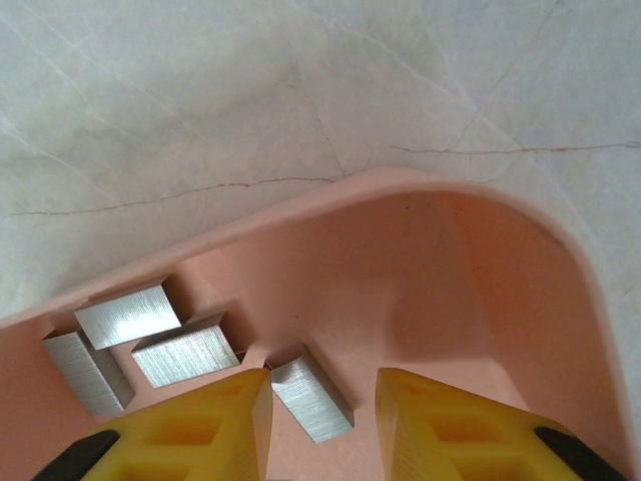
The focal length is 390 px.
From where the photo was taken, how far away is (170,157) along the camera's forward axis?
89 millimetres

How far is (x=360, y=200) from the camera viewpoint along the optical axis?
0.288 ft

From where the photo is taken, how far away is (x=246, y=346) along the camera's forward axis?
0.347 feet

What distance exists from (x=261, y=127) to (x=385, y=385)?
0.060 meters

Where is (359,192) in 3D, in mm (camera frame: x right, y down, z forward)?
(10, -11, 87)

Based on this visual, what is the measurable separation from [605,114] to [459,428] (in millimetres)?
67

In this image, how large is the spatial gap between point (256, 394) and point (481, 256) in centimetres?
5.8

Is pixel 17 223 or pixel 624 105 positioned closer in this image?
pixel 624 105

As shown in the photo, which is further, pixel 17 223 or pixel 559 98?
pixel 17 223

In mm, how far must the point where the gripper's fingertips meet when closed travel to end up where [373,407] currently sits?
25

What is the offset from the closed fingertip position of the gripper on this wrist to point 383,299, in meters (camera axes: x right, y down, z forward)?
(0.015, -0.021, 0.004)

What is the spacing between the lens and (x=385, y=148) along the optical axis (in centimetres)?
8.4

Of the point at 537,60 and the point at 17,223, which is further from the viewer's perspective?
the point at 17,223

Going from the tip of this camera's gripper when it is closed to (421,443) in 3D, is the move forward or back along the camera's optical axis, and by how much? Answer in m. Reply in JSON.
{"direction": "back", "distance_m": 0.034}

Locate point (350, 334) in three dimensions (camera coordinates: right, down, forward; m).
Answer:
(0.009, 0.024, 0.101)

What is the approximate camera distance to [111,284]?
103 mm

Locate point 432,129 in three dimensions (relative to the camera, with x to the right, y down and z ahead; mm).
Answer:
(24, -23, 82)

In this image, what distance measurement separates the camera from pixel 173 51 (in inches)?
3.17

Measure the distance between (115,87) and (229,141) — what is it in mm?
27

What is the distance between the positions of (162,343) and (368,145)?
7.0cm

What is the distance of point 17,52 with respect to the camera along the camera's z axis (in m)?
0.083

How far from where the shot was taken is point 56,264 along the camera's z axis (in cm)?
10.2

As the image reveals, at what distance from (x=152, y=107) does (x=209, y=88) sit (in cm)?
1.4

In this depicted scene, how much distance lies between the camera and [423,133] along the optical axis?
0.082 m

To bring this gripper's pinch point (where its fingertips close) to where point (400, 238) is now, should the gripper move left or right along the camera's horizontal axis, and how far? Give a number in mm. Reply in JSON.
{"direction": "right", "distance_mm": 18}
